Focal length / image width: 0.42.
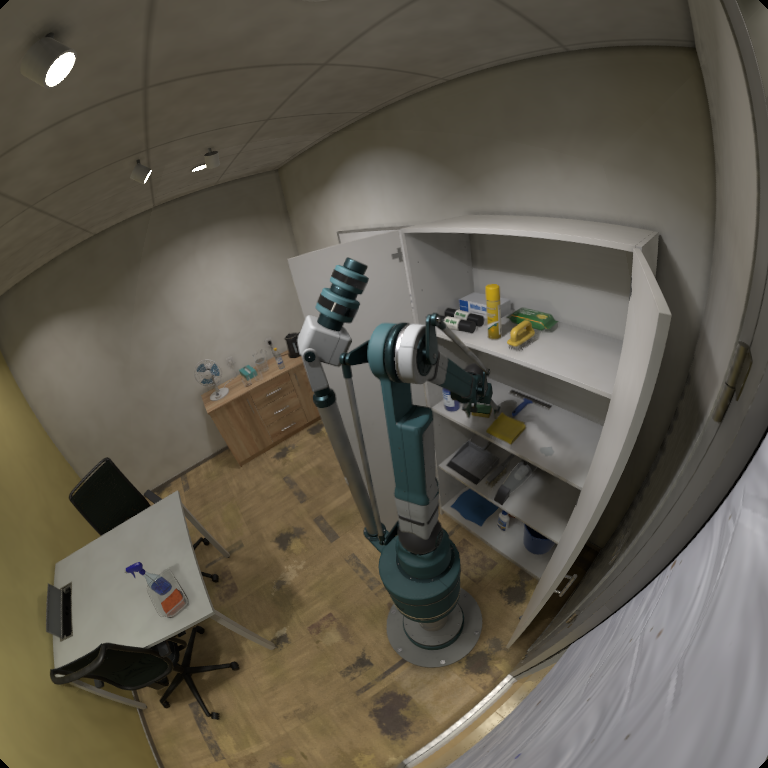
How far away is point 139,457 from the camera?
2633mm

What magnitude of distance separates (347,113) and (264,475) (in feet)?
9.734

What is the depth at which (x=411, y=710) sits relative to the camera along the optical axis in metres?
1.084

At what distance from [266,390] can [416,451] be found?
2493 millimetres

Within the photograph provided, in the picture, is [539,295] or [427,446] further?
[539,295]

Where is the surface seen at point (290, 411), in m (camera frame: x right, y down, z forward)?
(-0.938, 0.276, 3.146)

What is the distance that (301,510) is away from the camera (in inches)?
96.29

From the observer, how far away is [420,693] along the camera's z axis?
1166 mm

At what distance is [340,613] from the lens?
1670 mm

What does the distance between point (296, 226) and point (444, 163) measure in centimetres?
196.8

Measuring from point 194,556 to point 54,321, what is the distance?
7.940ft

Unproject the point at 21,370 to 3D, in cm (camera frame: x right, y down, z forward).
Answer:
(-329.2, -12.3, 158.9)

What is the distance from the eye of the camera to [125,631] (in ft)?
2.962

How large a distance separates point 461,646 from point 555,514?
35.58 inches

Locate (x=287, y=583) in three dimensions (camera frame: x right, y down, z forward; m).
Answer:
(-0.672, 1.390, 1.890)

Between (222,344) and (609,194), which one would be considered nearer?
(609,194)

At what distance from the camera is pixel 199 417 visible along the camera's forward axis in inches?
117.08

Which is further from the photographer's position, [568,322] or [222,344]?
[222,344]

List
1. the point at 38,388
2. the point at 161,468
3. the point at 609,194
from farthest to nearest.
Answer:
the point at 161,468, the point at 38,388, the point at 609,194

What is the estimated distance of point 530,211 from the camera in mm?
1131

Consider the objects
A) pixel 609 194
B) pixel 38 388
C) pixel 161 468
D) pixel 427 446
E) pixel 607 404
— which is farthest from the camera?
pixel 161 468

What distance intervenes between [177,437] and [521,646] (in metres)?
3.452

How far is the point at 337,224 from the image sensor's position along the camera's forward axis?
2.293 meters
